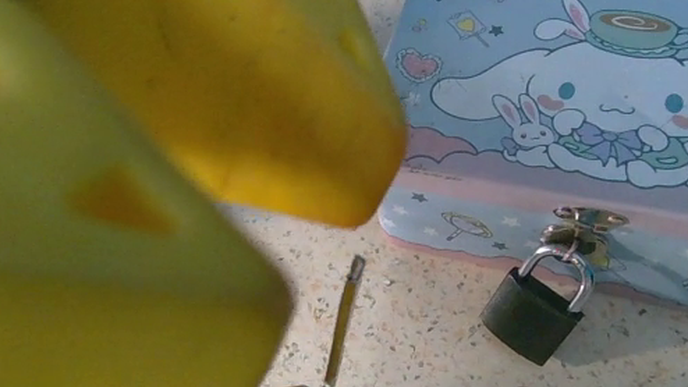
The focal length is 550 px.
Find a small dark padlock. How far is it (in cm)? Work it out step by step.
Pixel: (525, 312)
Endpoints: (509, 272), (574, 324)
Size in the image = sqrt((574 - 509)^2 + (324 - 272)^2) = 83 px
Actual size: about 3.0 cm
Distance = focal length * actual size / size in the image = 550 * 3.0 / 83 = 19.9 cm
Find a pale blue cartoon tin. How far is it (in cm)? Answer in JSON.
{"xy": [568, 74], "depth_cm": 20.1}
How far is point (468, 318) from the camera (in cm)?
24.1
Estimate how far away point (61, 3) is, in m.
0.07
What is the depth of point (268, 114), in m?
0.06
